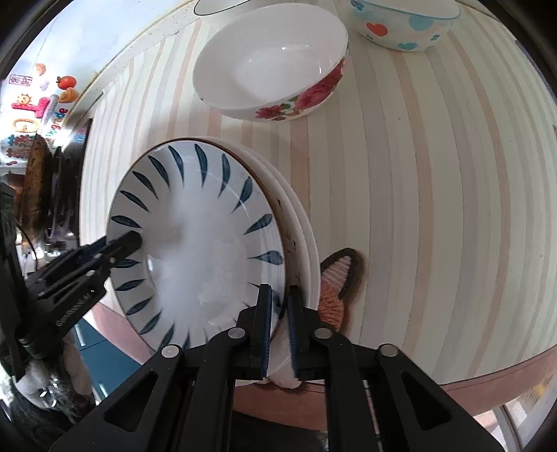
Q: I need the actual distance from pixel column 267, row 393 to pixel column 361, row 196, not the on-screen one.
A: roughly 0.204 m
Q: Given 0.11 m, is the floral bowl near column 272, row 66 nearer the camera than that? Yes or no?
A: no
